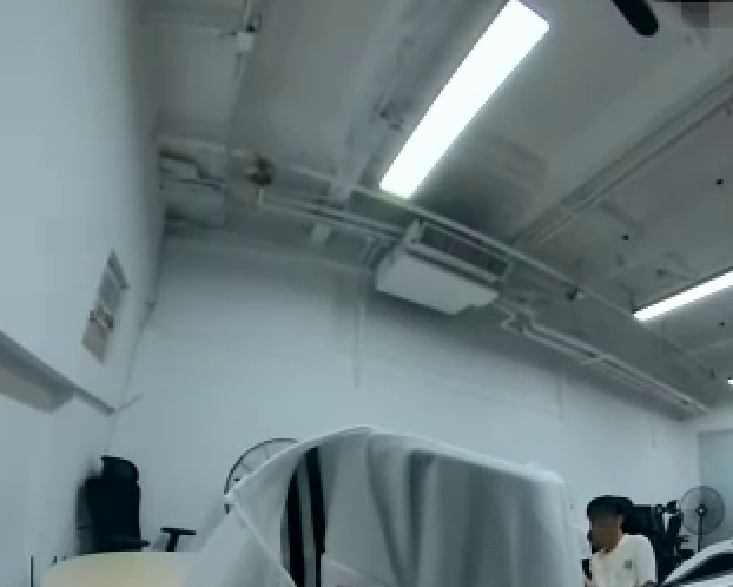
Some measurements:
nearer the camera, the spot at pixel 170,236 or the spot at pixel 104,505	spot at pixel 104,505
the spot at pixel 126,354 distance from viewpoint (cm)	214
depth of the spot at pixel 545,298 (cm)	353
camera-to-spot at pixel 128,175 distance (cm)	181
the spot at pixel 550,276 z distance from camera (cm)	361
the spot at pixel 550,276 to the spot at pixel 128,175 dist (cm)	367
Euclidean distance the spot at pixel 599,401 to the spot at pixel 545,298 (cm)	194
